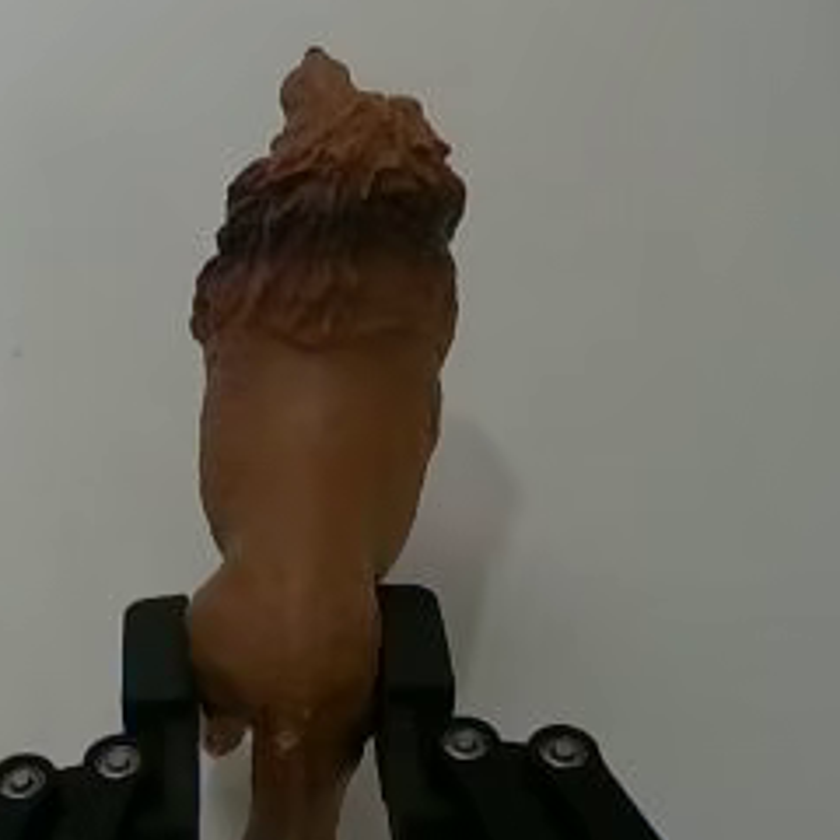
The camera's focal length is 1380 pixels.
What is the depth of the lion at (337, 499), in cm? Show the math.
True size ≈ 2.6 cm
Edges: (201, 479), (416, 511)
Size in pixels = √((416 - 201)² + (511 - 479)²) = 217 px
Depth = focal length · true size / size in pixels = 1380 · 2.6 / 217 = 16.5 cm
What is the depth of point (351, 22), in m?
0.319
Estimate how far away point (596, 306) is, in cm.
26.1
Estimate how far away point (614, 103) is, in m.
0.301
